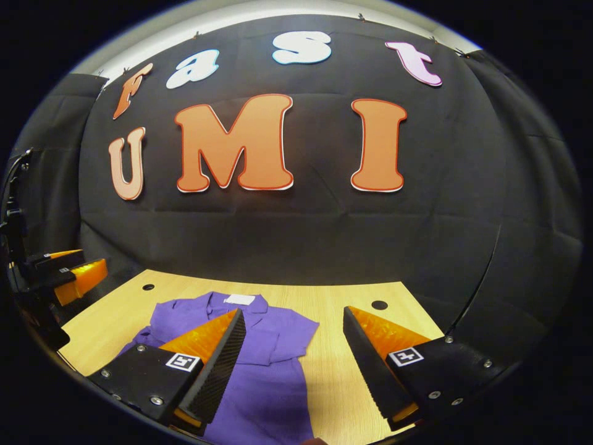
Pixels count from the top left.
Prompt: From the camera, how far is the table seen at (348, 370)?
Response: 30.2 cm

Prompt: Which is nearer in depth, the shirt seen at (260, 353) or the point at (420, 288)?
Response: The shirt seen at (260, 353)

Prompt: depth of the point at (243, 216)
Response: 60.7 cm

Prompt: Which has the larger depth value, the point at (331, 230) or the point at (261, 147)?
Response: The point at (331, 230)

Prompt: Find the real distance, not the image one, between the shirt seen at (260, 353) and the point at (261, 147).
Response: 58.9 cm

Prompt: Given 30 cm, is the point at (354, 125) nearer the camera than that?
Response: No

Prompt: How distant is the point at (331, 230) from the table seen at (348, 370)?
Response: 45.5 cm

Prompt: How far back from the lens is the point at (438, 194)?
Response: 53.9 cm

